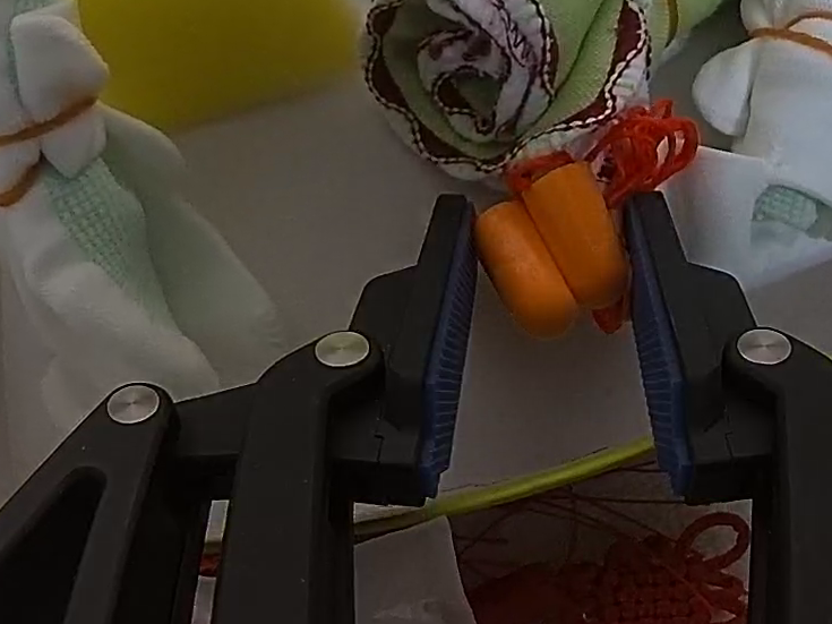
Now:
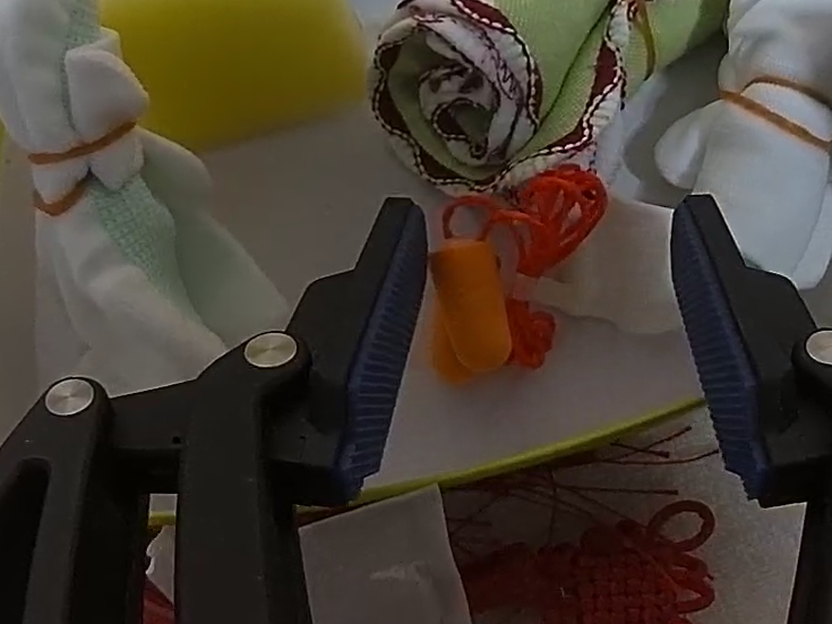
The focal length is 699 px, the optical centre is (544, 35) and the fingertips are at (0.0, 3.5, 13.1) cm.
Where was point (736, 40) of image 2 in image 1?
out of view
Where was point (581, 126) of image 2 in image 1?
[602, 96]
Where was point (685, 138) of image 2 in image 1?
[729, 79]
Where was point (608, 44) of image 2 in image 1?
[630, 5]
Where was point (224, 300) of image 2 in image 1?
[204, 300]
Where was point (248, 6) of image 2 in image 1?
out of view
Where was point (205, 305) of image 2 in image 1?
[182, 306]
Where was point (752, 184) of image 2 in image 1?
[811, 120]
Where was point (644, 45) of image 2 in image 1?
[667, 7]
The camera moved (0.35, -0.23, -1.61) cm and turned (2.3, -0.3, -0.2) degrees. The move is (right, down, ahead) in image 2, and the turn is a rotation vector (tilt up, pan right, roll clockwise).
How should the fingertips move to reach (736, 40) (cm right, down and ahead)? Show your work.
Same point in image 1: out of view, so can't triangulate
Depth ≈ 15.5 cm
Right of the camera = (x − centre x) × depth / focal length = (736 − 544) × 15.5 / 699 = 4.3 cm
Down from the camera = (y − centre y) × depth / focal length = (40 − 35) × 15.5 / 699 = 0.1 cm
Offset = (right, down, depth) − fingertips = (4.3, 0.1, 15.5) − (0.0, 3.5, 13.1) = (4.3, -3.4, 2.4) cm
Between the fingers? no
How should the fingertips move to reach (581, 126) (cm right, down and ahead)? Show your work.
Same point in image 1: (602, 96)
Lens distortion: small
Without the rotation = (602, 96) rotated by (-2.3, 0.3, 0.2) degrees = (606, 125)
Disparity in x = 606 − 581 = 25 px
Pixels from centre = 606 − 544 = 62 px
Depth = (focal length × move right − pixels from centre × move ahead) / disparity = (699 × 0.35 − 62 × (-1.61)) / 25 = (244.65 − (-99.82)) / 25 = 344.47 / 25 = 13.8 cm
Right of the camera = (x − centre x) × depth / focal length = (581 − 544) × 13.8 / 699 = 0.7 cm
Down from the camera = (y − centre y) × depth / focal length = (126 − 35) × 13.8 / 699 = 1.8 cm
Offset = (right, down, depth) − fingertips = (0.7, 1.8, 13.8) − (0.0, 3.5, 13.1) = (0.7, -1.7, 0.7) cm
Between the fingers? maybe
